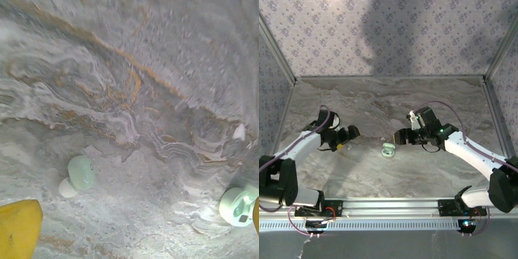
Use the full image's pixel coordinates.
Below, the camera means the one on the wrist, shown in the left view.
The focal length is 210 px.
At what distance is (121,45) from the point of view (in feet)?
0.44

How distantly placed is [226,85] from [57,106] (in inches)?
5.81

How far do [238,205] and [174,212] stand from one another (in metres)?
0.07

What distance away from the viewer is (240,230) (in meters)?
0.26

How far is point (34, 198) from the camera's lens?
0.13 meters

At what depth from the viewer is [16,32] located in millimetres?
109

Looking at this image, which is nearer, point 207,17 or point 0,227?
point 0,227

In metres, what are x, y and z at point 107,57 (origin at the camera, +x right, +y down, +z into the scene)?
(-0.014, -0.045, 0.133)

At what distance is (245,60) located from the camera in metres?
0.19

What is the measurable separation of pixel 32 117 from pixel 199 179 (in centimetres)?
15.6

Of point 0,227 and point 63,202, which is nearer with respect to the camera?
point 0,227

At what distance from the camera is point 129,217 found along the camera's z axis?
0.17 meters

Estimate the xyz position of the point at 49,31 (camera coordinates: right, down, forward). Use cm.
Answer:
(-4.3, -5.3, 11.6)

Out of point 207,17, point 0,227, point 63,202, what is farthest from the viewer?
point 207,17

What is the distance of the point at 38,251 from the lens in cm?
14.1

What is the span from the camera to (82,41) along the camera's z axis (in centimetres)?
12.4

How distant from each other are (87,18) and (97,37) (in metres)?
0.01
